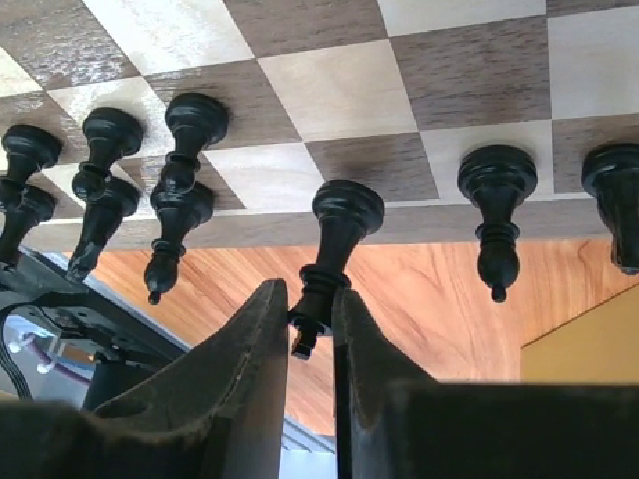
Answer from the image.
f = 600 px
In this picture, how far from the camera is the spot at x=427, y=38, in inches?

4.7 in.

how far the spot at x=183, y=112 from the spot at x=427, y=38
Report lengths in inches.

2.4 in.

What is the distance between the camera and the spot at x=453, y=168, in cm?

15.5 cm.

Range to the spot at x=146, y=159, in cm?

17.5 cm.

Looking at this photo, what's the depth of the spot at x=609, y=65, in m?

0.117 m.

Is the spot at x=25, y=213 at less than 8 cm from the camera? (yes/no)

No.

